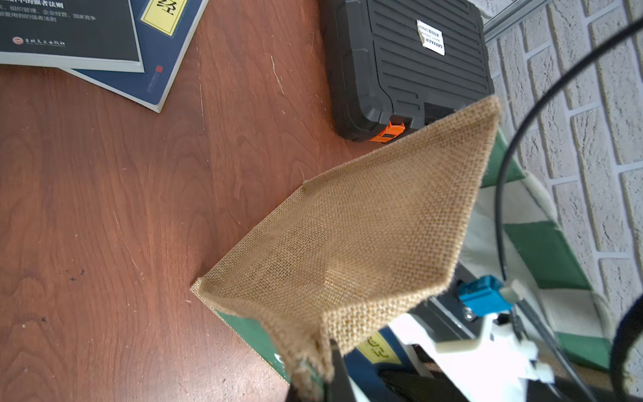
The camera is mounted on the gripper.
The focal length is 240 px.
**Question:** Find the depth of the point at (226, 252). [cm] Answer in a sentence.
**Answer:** The depth is 27.6 centimeters.

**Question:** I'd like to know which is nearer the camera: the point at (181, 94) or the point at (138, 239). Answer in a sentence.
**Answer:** The point at (138, 239) is the nearer one.

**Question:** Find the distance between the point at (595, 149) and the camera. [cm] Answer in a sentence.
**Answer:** I'd say 46.5 centimeters.

